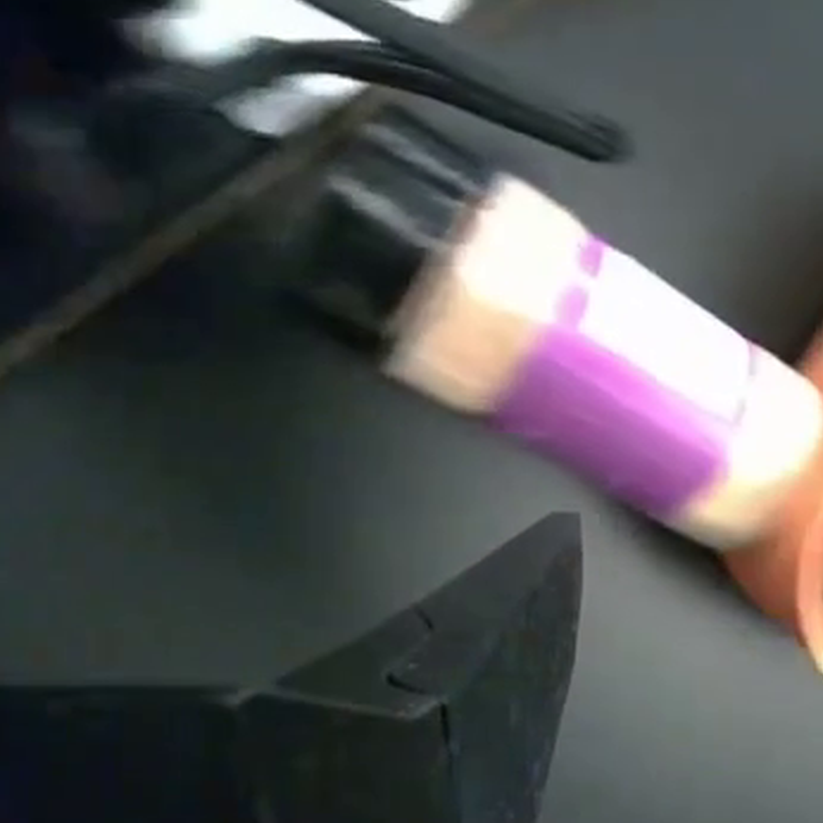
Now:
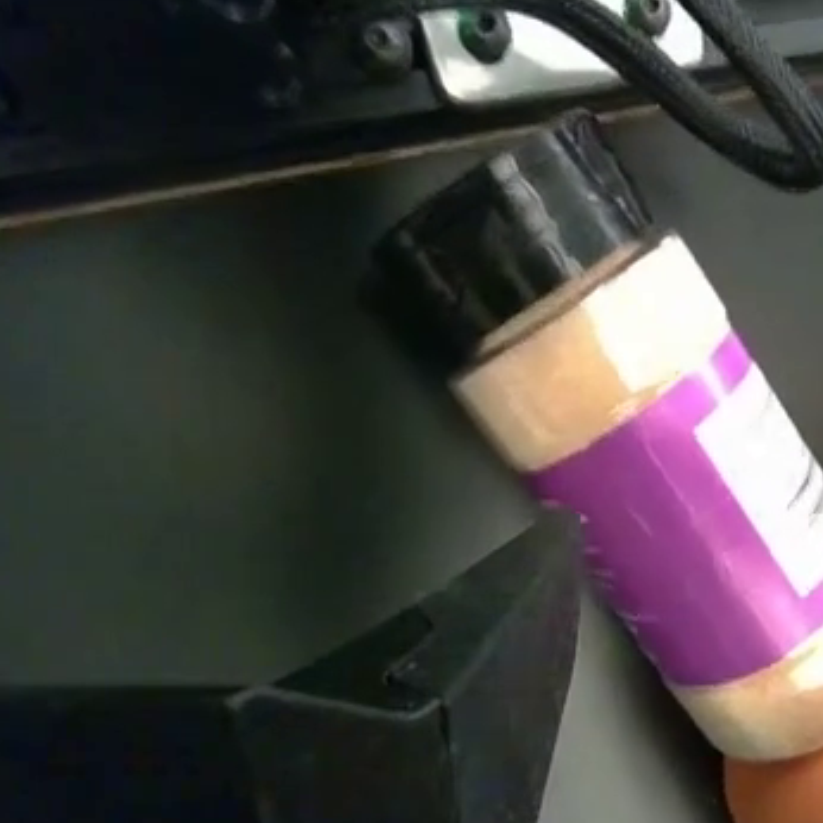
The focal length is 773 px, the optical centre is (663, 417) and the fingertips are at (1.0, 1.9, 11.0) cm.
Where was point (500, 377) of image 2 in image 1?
[417, 351]
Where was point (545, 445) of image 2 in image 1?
[478, 388]
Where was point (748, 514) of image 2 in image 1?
[661, 378]
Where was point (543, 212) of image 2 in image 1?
[396, 211]
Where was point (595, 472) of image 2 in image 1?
[526, 393]
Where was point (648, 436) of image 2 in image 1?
[558, 354]
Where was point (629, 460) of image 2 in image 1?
[552, 378]
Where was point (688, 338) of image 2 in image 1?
[552, 257]
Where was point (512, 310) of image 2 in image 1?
[403, 296]
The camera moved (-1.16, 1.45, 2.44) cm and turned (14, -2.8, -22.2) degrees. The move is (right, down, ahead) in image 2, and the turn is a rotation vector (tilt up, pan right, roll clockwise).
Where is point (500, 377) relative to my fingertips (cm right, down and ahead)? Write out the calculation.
Match in image 1: (417, 351)
Lens distortion: small
Corrected for the turn = (417, 351) rotated by (-14, 2.8, 22.2) degrees = (465, 456)
Disparity in y = 456 - 377 = 79 px
Pixels from centre = 456 - 417 = 39 px
Depth = (focal length · move down - pixels from centre · move ahead) / disparity = (773 · 1.45 - 39 · 2.44) / 79 = (1120.85 - 95.16) / 79 = 1025.69 / 79 = 13.0 cm
Right of the camera = (x - centre x) · depth / focal length = (500 - 663) · 13.0 / 773 = -2.7 cm
Down from the camera = (y - centre y) · depth / focal length = (377 - 417) · 13.0 / 773 = -0.7 cm
From the fingertips = (right, down, depth) - fingertips = (-2.7, -0.7, 13.0) - (1.0, 1.9, 11.0) = (-3.7, -2.6, 2.0) cm
Between the fingers? no
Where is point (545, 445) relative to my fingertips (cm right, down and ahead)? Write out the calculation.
Match in image 1: (478, 388)
Lens distortion: small
Corrected for the turn = (478, 388) rotated by (-14, 2.8, 22.2) degrees = (503, 512)
Disparity in y = 512 - 445 = 67 px
Pixels from centre = 512 - 417 = 95 px
Depth = (focal length · move down - pixels from centre · move ahead) / disparity = (773 · 1.45 - 95 · 2.44) / 67 = (1120.85 - 231.8) / 67 = 889.05 / 67 = 13.3 cm
Right of the camera = (x - centre x) · depth / focal length = (545 - 663) · 13.3 / 773 = -2.0 cm
Down from the camera = (y - centre y) · depth / focal length = (445 - 417) · 13.3 / 773 = 0.5 cm
From the fingertips = (right, down, depth) - fingertips = (-2.0, 0.5, 13.3) - (1.0, 1.9, 11.0) = (-3.0, -1.4, 2.3) cm
Between the fingers? no
